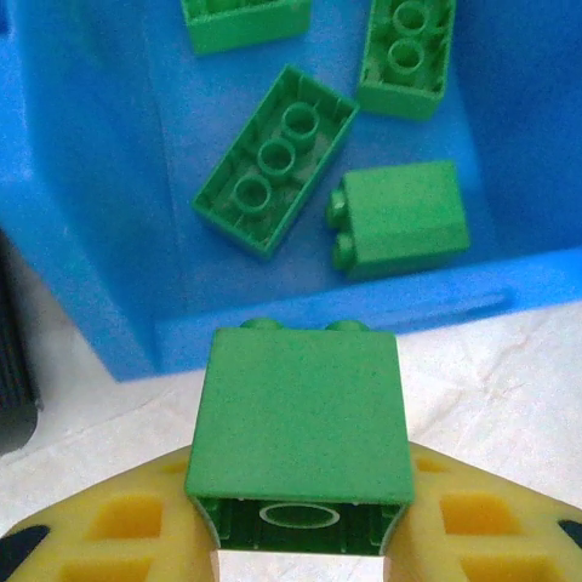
How far do you reckon the blue tray at (100, 124) is from the green lego at (298, 467) in inches? Answer in JSON.
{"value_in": 3.8}
Do you know how wide the green lego at (298, 467) is in inches? Answer in JSON.
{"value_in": 1.2}
Which of the two, the green lego at (298, 467) or the blue tray, is further from the camera? Answer in JSON.
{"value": "blue tray"}
